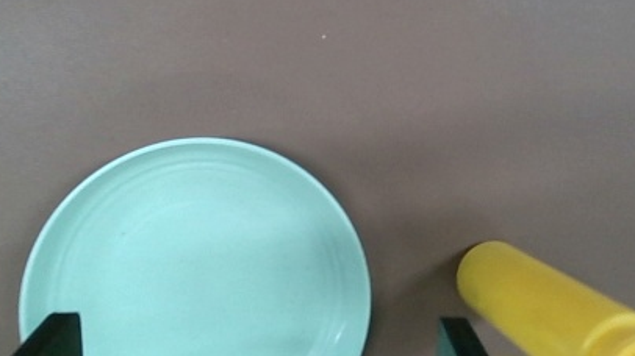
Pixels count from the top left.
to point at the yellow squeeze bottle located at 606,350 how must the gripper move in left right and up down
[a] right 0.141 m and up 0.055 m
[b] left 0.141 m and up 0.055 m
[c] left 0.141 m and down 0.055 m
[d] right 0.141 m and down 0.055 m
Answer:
[d]
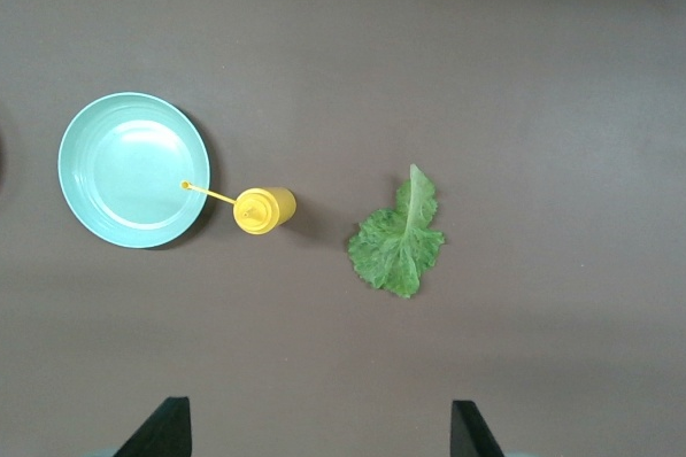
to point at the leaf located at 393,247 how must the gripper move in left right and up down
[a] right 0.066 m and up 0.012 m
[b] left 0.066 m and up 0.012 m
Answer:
[a]
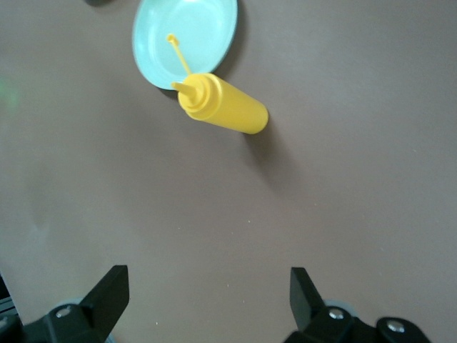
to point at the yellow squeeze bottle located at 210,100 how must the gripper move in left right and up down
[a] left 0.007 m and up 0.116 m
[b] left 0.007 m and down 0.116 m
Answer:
[a]
